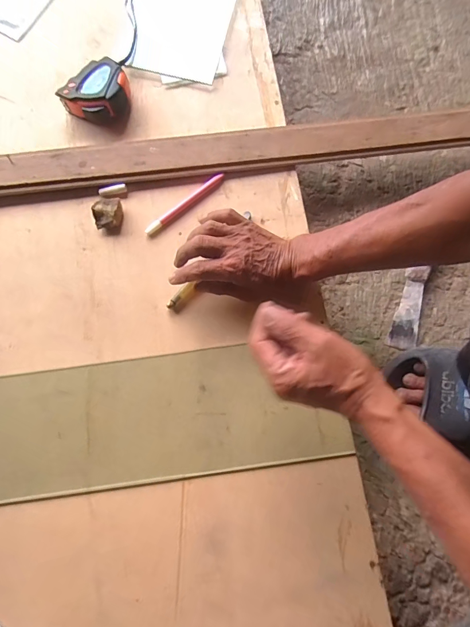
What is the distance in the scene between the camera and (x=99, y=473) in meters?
0.454

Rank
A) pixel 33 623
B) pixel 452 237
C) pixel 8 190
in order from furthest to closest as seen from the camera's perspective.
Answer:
pixel 8 190 > pixel 33 623 > pixel 452 237

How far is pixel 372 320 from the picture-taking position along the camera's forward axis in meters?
0.539

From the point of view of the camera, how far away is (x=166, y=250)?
0.505 m

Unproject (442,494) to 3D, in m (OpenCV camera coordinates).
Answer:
(0.150, 0.131, 0.276)

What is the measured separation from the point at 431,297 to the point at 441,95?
31.7cm

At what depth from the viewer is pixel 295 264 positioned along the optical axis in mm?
446

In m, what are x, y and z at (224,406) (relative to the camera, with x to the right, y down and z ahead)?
(-0.012, 0.113, 0.466)

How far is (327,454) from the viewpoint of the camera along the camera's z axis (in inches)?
17.91

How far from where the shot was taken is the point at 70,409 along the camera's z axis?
18.32 inches

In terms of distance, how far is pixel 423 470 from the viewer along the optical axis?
0.287 m

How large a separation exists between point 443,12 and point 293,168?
1.301ft

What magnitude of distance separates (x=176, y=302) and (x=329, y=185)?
0.948 feet

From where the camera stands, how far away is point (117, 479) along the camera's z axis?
452 mm

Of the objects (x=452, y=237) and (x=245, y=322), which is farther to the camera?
(x=245, y=322)

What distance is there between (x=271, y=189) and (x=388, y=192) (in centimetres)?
18.4

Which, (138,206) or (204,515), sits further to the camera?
(138,206)

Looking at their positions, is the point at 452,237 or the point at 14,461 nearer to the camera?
the point at 452,237

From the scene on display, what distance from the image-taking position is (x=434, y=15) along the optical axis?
61.3cm

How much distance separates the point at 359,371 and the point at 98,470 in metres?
0.329

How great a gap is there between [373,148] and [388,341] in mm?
263

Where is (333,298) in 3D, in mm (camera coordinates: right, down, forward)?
(139, -21, 541)

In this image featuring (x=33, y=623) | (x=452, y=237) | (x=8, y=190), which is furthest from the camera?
(x=8, y=190)
